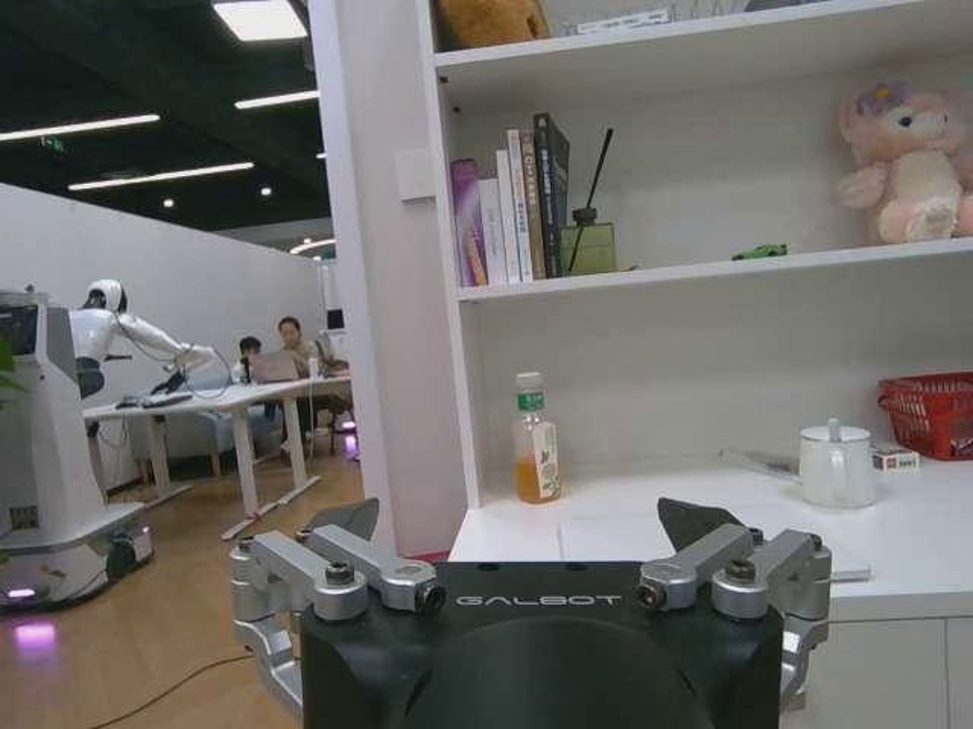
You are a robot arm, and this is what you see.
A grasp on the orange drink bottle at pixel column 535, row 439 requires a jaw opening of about 7 centimetres.
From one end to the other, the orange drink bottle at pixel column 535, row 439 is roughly 21 centimetres.
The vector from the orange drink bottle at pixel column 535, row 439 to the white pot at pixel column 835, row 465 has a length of 41 centimetres.
